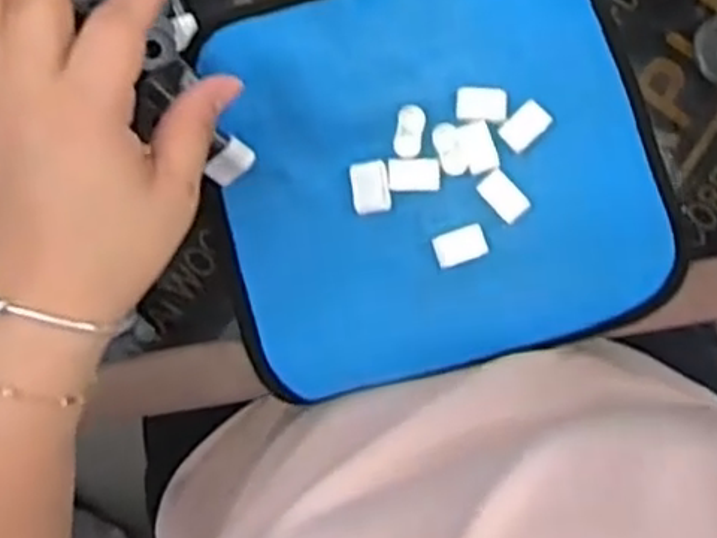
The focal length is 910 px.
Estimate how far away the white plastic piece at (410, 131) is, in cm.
45.8
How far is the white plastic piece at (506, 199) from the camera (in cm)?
45.9
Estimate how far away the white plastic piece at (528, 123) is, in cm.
46.3
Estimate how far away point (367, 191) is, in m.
0.457
